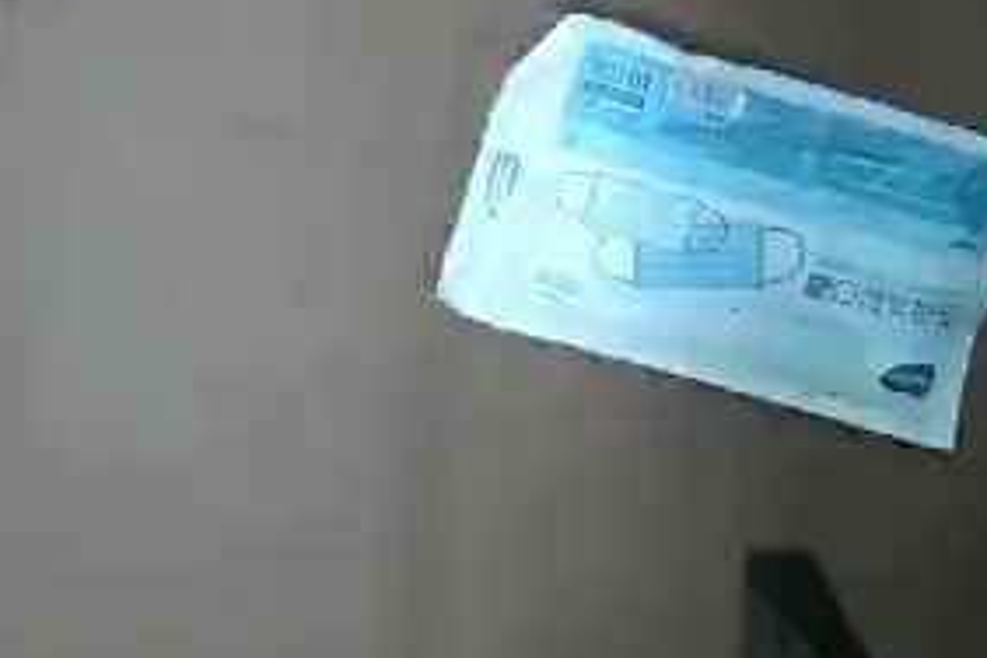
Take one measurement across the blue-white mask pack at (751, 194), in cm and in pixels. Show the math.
Actual size ≈ 14.2 cm
Edges: (697, 380), (786, 77)
Size in pixels = √((786 − 697)² + (380 − 77)²) = 316 px
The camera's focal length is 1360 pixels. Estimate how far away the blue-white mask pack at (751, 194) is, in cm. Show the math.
Depth = focal length × actual size ÷ size in pixels = 1360 × 14.2 ÷ 316 = 61.1 cm
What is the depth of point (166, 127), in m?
0.614
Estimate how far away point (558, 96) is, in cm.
59.3
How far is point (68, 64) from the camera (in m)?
0.611
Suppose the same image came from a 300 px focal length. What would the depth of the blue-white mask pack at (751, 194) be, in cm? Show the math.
Depth = focal length × actual size ÷ size in pixels = 300 × 14.2 ÷ 316 = 13.5 cm
